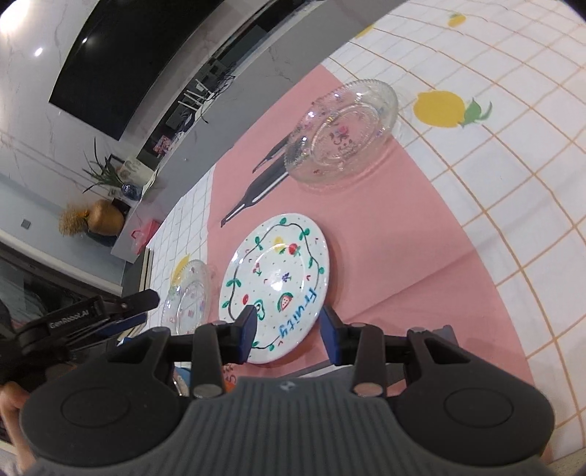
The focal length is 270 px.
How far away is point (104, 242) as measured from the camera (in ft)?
6.91

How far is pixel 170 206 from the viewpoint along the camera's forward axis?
1891 millimetres

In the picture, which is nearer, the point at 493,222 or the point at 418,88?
the point at 493,222

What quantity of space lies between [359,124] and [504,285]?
210 mm

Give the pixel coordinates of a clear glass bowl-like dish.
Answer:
(342, 132)

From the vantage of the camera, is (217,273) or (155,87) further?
(155,87)

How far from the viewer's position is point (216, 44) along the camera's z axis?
50.65 inches

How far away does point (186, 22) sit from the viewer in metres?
1.07

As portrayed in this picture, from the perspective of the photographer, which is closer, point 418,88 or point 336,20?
point 418,88

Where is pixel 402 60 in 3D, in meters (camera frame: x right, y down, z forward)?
(0.136, -0.224, 0.254)

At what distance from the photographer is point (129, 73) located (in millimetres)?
1213

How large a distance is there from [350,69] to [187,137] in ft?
4.75

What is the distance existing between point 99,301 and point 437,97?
0.33m

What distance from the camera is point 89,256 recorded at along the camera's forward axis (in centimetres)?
211.6

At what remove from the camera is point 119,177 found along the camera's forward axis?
5.838 ft

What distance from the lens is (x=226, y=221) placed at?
37.9 cm

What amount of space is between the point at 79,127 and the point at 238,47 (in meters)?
1.27

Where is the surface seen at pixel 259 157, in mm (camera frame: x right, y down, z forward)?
(-43, -132, 392)
